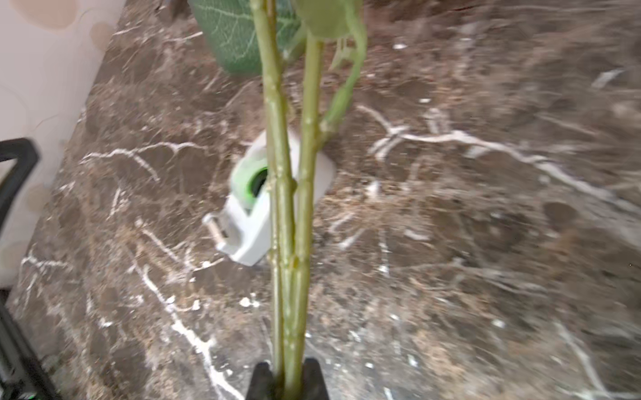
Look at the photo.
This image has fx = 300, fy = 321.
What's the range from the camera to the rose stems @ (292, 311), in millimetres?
Roughly 82 millimetres from the viewpoint.
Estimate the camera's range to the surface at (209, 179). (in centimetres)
It's roughly 33.2 centimetres from the lens.
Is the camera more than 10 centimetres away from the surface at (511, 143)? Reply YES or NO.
YES
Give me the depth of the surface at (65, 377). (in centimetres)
About 35.6 centimetres.
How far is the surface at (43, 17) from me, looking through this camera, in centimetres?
I'd say 50.2 centimetres.
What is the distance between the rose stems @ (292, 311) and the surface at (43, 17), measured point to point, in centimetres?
Roughly 73.4 centimetres.
